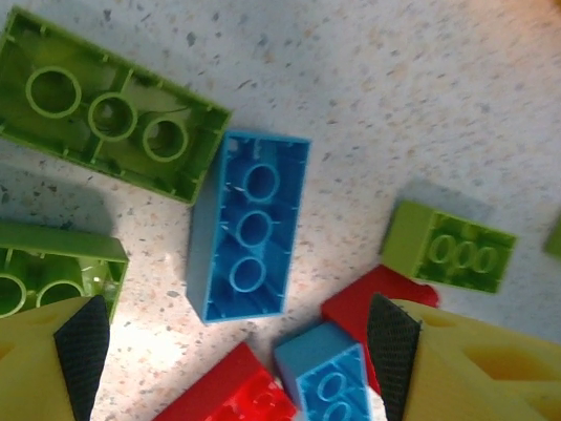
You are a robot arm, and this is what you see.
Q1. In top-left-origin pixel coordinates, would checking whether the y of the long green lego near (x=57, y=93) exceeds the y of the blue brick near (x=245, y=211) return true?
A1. No

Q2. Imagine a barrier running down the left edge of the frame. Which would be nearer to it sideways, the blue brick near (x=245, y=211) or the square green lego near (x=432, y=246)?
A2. The blue brick

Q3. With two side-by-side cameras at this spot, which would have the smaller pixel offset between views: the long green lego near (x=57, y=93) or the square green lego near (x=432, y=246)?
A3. The square green lego

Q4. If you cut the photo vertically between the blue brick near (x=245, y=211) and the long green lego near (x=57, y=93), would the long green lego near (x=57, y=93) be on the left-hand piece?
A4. Yes

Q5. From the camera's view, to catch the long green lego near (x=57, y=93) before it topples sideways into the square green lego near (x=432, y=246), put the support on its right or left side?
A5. Right

